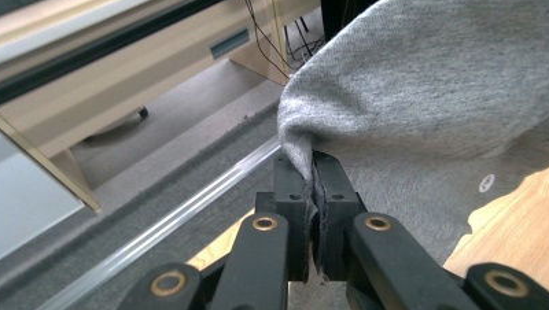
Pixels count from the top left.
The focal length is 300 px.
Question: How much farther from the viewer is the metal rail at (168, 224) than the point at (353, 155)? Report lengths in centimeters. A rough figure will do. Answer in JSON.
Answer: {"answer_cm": 106}

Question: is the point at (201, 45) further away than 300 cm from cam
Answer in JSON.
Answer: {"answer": false}

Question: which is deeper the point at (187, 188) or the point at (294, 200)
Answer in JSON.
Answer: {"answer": "point at (187, 188)"}

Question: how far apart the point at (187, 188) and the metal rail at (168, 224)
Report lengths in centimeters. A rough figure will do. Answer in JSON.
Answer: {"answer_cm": 18}

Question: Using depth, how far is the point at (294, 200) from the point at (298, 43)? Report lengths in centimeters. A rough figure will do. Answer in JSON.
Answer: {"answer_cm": 199}

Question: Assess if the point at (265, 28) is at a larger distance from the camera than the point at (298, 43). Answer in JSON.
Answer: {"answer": false}

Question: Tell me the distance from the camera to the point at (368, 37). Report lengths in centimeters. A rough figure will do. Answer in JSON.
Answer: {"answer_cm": 9}

